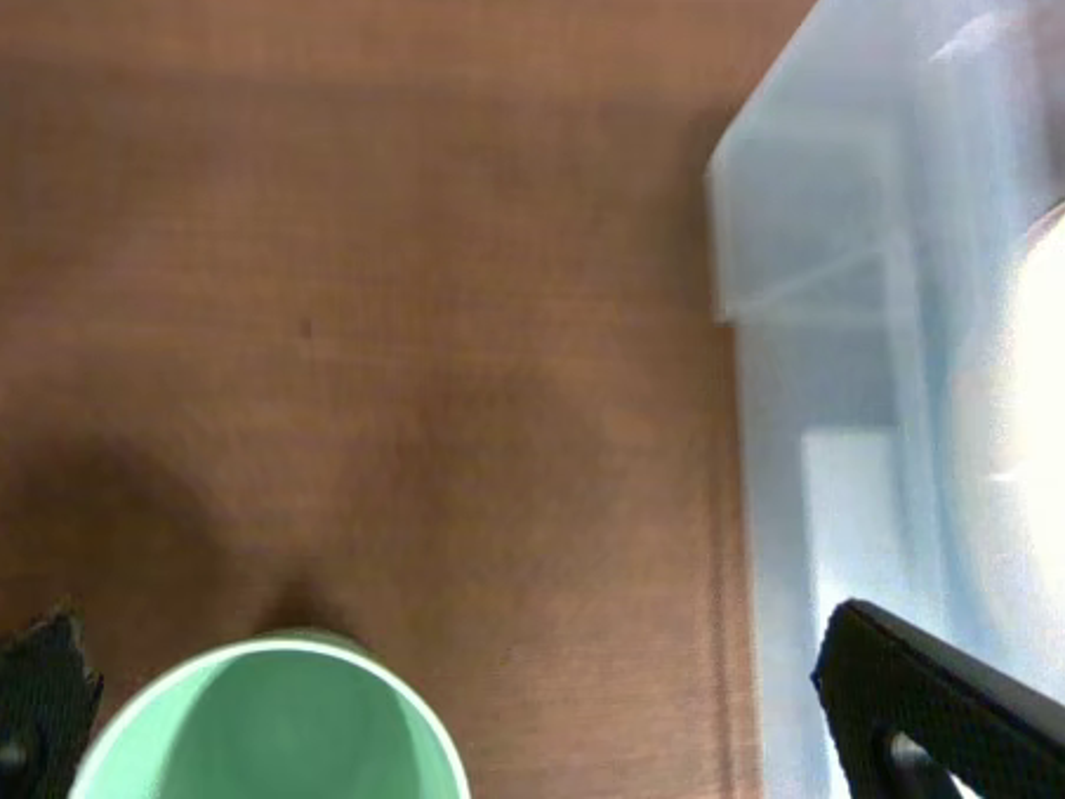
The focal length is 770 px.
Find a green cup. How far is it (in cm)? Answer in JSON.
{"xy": [276, 720], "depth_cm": 23.0}
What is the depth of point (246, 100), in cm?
26.6
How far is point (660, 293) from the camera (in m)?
0.270
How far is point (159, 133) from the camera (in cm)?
26.0
